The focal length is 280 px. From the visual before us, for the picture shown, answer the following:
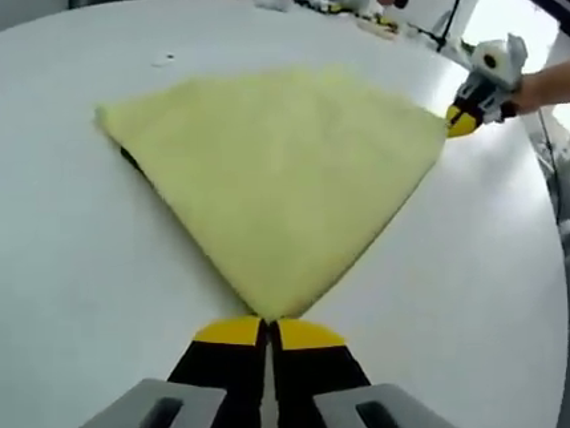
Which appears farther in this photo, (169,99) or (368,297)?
(169,99)

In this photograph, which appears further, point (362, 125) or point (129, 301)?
point (362, 125)

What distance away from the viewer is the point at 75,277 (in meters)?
0.114

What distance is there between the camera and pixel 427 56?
3.357 feet

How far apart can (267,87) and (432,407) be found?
317 millimetres

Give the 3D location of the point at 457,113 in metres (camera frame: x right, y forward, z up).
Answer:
(0.245, 0.325, 0.135)

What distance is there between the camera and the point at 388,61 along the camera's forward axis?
23.74 inches

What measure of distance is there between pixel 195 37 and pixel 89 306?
43.4 centimetres

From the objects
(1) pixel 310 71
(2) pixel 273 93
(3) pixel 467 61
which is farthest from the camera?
(3) pixel 467 61

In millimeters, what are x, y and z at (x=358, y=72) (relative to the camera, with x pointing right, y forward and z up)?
(131, 441, 247)

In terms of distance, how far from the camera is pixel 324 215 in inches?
7.07

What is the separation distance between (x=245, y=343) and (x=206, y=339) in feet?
0.043

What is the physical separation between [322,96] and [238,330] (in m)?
0.284

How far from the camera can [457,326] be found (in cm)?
15.3

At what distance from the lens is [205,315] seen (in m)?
0.126

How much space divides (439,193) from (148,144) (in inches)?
10.25

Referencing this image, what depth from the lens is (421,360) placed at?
0.133 meters

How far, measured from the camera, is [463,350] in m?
0.141

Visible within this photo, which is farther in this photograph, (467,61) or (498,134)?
(467,61)

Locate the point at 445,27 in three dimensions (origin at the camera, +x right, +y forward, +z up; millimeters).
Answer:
(1285, 1578, 1418)

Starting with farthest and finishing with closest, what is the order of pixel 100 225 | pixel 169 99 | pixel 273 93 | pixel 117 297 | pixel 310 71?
pixel 310 71
pixel 273 93
pixel 169 99
pixel 100 225
pixel 117 297

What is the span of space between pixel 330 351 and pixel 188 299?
76 mm

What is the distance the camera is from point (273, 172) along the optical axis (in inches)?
7.55
